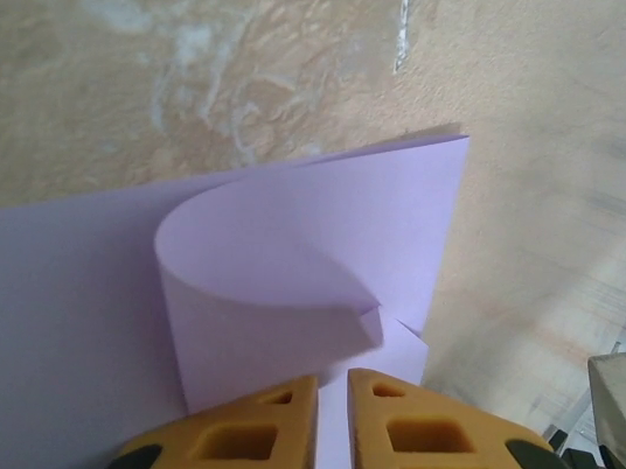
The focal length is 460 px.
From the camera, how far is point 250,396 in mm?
81

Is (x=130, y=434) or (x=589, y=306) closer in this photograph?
(x=130, y=434)

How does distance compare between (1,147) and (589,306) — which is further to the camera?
(589,306)

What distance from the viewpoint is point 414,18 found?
0.240 feet

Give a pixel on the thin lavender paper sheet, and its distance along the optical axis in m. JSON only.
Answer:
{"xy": [307, 263], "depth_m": 0.079}

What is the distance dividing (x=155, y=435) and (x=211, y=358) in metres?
0.01

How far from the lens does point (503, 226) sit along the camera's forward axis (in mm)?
137

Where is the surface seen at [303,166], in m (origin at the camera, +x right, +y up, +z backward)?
(-0.001, 0.010, -0.069)

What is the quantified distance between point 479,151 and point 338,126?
5.1 centimetres

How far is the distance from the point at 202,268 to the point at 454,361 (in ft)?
0.38

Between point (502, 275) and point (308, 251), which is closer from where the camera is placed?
point (308, 251)

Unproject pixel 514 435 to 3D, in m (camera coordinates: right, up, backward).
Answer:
(0.029, -0.029, -0.064)

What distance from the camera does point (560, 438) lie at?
1.645ft

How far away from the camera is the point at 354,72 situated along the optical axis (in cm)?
6.9

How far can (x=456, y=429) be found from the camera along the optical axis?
69mm

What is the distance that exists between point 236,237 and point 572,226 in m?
0.18

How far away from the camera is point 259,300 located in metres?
0.07

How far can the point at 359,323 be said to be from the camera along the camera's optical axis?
0.324ft
